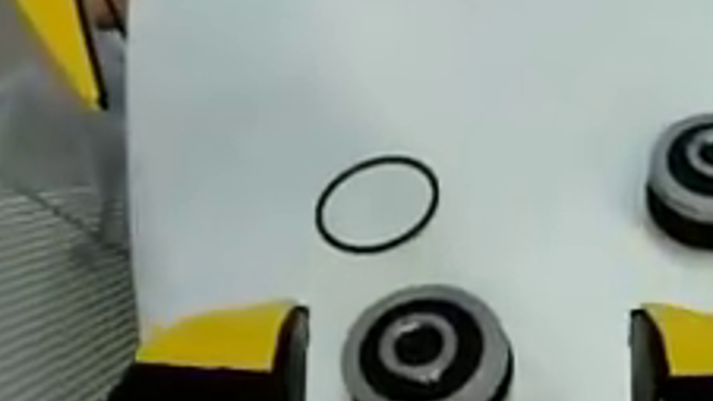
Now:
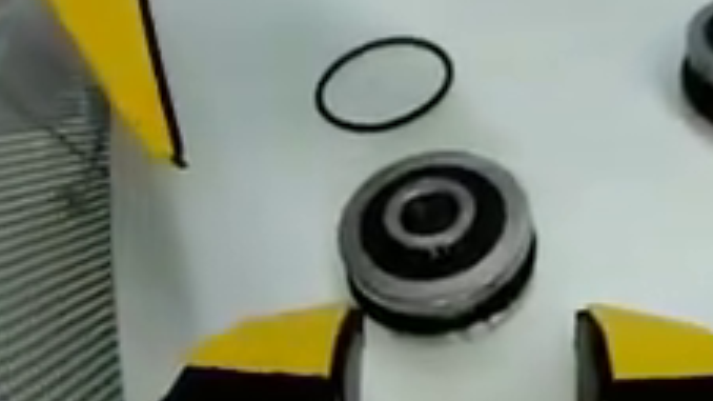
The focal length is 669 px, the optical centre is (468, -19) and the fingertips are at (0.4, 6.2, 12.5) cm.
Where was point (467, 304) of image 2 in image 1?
out of view
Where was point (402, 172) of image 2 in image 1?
[393, 305]
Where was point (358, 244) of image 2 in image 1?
[357, 371]
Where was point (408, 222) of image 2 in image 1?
[400, 353]
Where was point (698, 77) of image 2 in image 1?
[660, 201]
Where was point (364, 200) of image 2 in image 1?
[361, 331]
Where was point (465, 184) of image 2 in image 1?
[448, 318]
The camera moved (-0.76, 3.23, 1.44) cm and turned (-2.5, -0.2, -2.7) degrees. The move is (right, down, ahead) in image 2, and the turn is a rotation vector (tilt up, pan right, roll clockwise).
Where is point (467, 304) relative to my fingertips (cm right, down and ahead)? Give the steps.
Match in image 1: out of view, so can't triangulate
Estimated depth ≈ 12.0 cm
Right of the camera ≈ 0.0 cm
Down from the camera ≈ 6.3 cm
From the fingertips = (right, down, depth) − fingertips = (0.0, 6.3, 12.0) − (0.4, 6.2, 12.5) = (-0.4, 0.1, -0.5) cm
Would closing now pinch that exact spot? yes
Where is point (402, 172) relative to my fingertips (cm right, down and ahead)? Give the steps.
Match in image 1: (393, 305)
Lens distortion: too large to triangulate
Estimated depth ≈ 14.8 cm
Right of the camera = (x − centre x) × depth ÷ focal length = (402 − 468) × 14.8 ÷ 669 = -1.5 cm
Down from the camera = (y − centre y) × depth ÷ focal length = (172 − (-19)) × 14.8 ÷ 669 = 4.2 cm
From the fingertips = (right, down, depth) − fingertips = (-1.5, 4.2, 14.8) − (0.4, 6.2, 12.5) = (-1.9, -2.0, 2.3) cm
Would closing now pinch that exact spot? no
